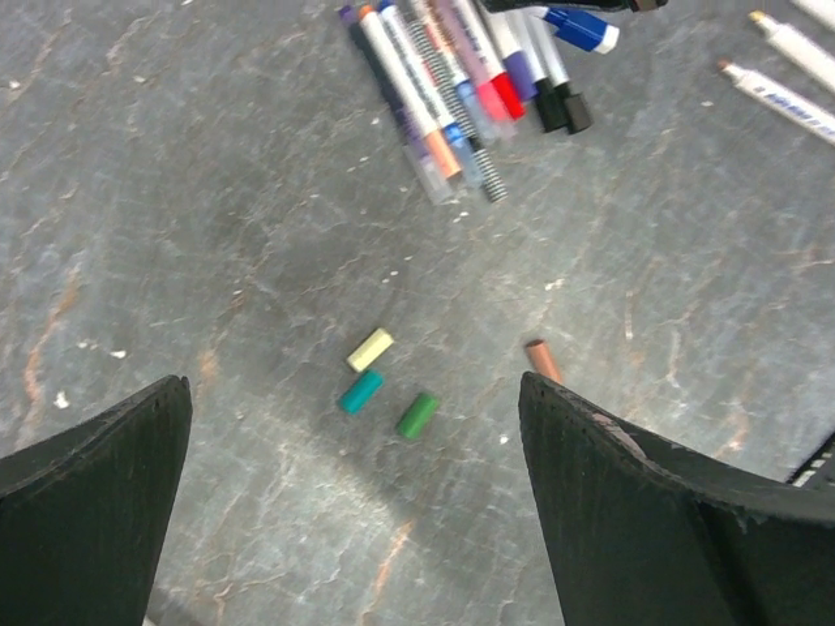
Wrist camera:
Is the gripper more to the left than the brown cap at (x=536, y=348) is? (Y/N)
Y
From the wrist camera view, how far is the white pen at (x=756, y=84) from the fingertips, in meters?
0.395
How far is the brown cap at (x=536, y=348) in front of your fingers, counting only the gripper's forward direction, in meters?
0.135
